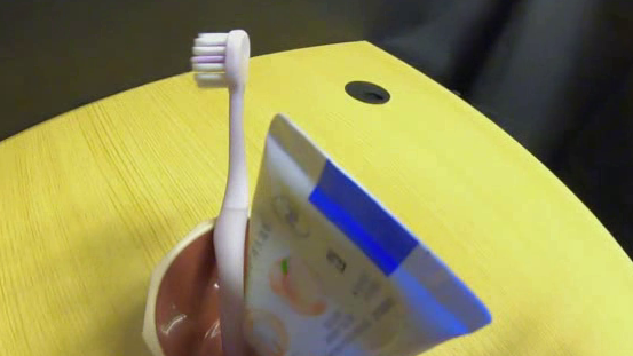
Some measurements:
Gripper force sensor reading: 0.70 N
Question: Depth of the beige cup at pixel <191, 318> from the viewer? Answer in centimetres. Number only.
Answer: 11.3

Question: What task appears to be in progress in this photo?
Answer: The task appears to involve placing toiletries in a cup or taking them out of it.

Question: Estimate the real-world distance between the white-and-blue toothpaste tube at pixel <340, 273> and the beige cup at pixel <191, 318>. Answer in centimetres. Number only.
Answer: 7.4

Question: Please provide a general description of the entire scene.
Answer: A cup with a brown interior stands on a yellow wood-grain table and holds a pale toothbrush and a white tube with a blue band. The tabletop has a dark round hole, and the background beyond the table is dark.

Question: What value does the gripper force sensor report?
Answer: 0.70 N

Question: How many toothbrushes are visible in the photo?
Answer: One toothbrush

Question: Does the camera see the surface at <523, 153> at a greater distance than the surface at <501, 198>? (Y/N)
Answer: Y

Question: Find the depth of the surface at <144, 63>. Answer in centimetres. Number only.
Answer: 34.7

